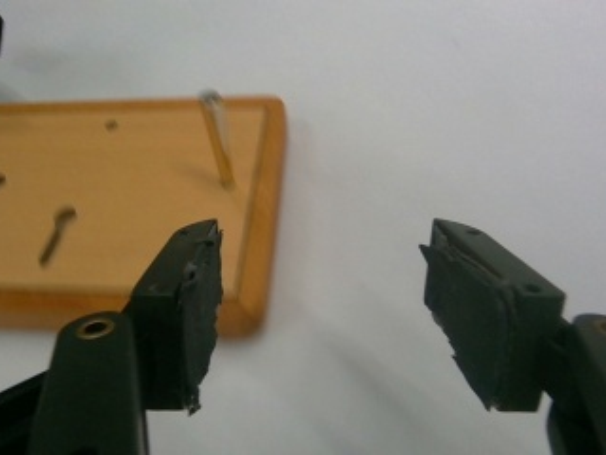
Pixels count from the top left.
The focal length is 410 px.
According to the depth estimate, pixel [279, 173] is 18.4 cm from the camera.
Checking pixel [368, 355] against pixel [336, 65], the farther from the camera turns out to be pixel [336, 65].
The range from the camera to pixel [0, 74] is 27.1 cm.
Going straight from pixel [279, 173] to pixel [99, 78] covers 16.5 cm.
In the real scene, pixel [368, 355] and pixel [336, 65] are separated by 18.4 cm, point to point.
